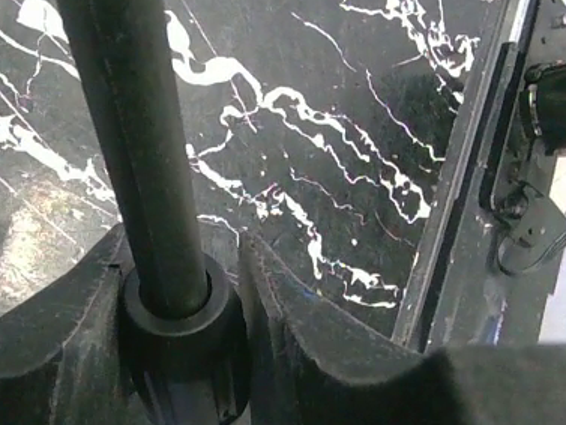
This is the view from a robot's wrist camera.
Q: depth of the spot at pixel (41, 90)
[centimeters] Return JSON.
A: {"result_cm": 21.4}
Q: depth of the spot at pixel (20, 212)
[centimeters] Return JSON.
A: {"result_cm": 20.9}
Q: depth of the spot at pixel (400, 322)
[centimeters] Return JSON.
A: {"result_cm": 36.6}
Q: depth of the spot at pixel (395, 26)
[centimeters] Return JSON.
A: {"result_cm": 36.1}
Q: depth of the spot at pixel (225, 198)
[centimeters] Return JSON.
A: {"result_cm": 27.5}
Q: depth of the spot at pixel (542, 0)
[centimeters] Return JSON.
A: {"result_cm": 47.3}
